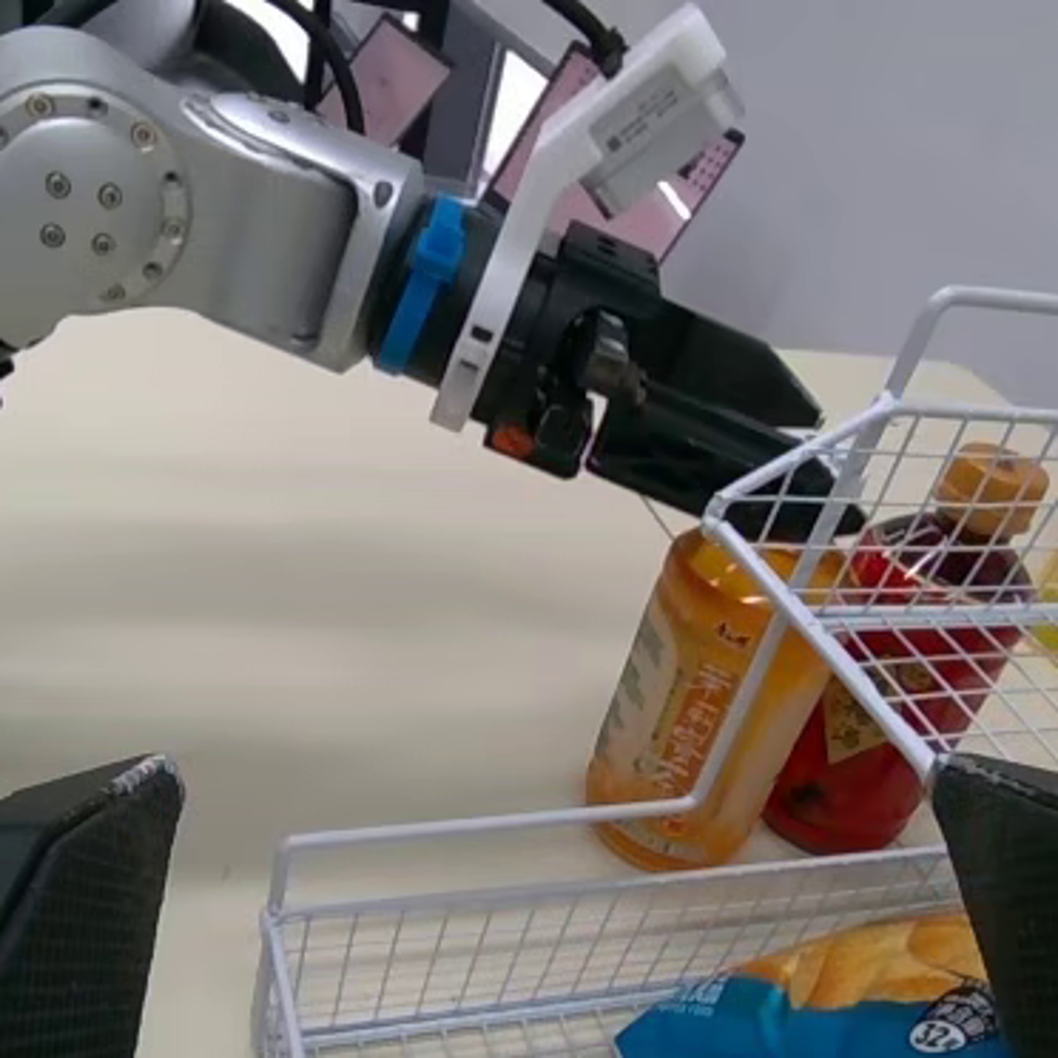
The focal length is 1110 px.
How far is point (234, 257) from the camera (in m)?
0.283
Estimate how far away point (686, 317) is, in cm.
29.9
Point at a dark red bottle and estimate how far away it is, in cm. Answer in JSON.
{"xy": [848, 789], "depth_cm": 39.2}
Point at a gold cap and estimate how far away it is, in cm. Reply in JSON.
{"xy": [988, 484], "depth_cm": 34.8}
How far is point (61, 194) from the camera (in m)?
0.259
